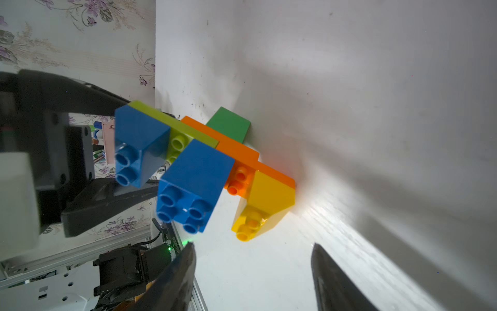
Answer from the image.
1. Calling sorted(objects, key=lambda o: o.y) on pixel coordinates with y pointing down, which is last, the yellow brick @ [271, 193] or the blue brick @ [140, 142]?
the yellow brick
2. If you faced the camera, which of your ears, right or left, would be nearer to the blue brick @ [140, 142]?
right
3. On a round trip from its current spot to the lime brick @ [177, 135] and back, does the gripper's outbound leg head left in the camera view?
yes
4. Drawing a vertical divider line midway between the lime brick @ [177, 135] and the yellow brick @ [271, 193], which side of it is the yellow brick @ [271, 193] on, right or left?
right
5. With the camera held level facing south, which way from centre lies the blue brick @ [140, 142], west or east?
east
